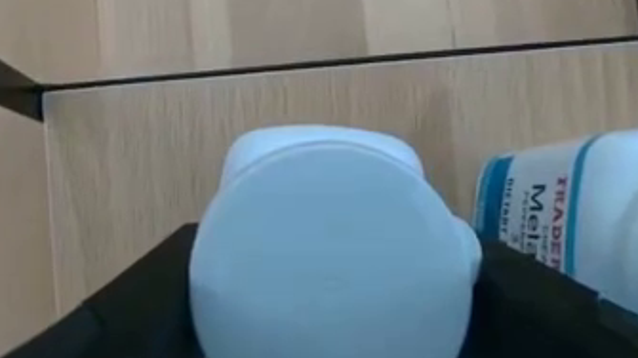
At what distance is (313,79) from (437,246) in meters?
0.094

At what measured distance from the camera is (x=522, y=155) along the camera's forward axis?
153 mm

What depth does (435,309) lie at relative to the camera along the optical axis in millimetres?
85

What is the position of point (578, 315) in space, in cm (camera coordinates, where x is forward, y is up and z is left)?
(7.5, -1.6, -3.0)

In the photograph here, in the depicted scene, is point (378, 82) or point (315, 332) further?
point (378, 82)

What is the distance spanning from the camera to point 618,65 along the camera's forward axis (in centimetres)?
17.8

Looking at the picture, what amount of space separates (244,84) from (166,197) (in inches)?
1.47

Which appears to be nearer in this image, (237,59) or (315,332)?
(315,332)

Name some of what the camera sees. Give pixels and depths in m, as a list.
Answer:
- white medicine bottle (332, 278): 0.084 m
- cap (208, 286): 0.083 m
- blue label (538, 208): 0.131 m

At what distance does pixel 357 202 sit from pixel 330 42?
0.467 ft

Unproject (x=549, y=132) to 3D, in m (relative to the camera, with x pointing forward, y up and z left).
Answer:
(0.175, 0.013, -0.063)

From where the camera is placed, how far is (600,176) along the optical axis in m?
0.115

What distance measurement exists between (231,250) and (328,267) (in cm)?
1.3

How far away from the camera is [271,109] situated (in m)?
0.168

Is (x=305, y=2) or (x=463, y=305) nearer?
(x=463, y=305)

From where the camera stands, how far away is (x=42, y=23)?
0.674 feet

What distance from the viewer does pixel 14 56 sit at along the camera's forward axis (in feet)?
0.668

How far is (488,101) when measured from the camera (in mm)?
174
